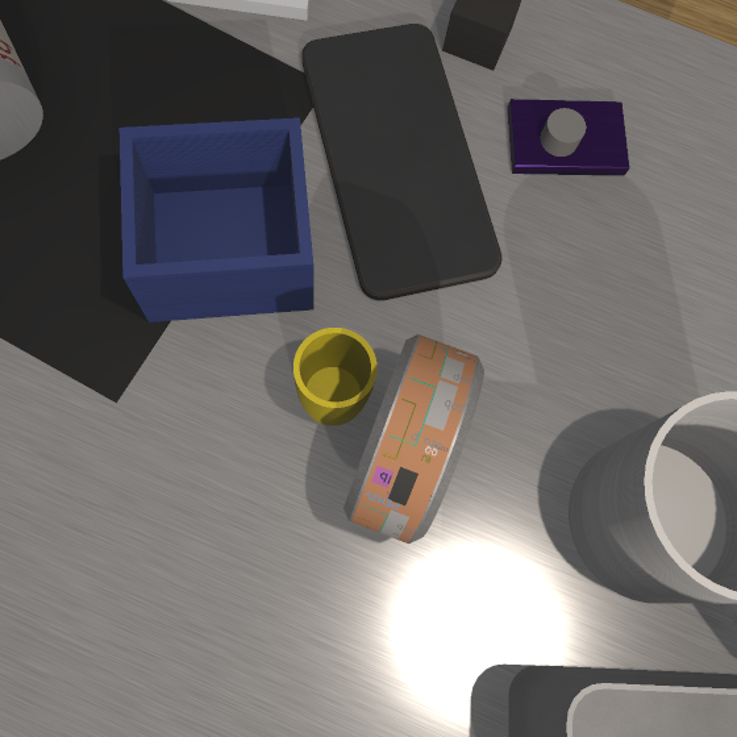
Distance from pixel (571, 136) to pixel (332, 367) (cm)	17.3
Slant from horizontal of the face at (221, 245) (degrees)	0
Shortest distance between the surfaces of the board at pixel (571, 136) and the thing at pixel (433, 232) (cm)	2.1
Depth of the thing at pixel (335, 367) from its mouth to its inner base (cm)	4.5
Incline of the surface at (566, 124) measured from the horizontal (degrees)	0
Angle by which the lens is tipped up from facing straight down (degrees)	17
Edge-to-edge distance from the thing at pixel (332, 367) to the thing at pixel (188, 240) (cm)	2.6
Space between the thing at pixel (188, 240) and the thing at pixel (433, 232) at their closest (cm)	1.6
